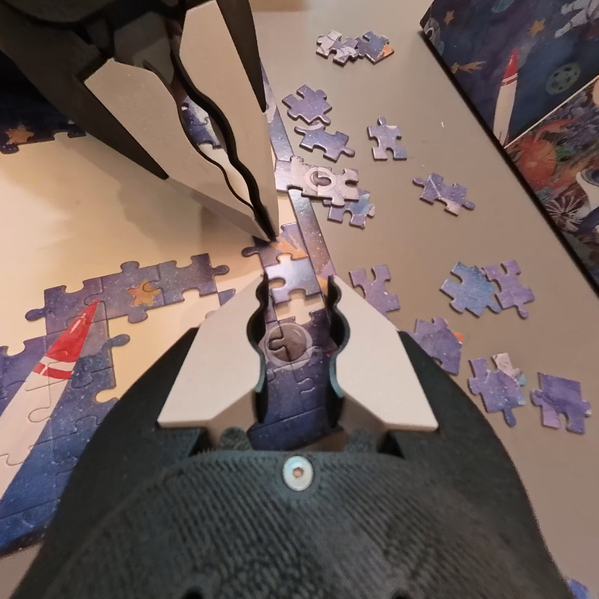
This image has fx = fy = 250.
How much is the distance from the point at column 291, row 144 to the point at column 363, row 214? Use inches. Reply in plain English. Roughly 3.1in in a straight line.
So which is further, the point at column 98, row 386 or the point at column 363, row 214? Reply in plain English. The point at column 363, row 214 is farther.
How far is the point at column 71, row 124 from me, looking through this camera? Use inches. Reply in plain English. It's about 7.0in away.
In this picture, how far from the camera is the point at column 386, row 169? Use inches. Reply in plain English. Looks like 7.7in.
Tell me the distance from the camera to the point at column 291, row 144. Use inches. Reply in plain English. Looks like 7.6in.
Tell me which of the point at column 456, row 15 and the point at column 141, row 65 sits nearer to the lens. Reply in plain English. That's the point at column 141, row 65.
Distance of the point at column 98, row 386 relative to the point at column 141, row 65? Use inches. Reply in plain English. That's roughly 6.3in.
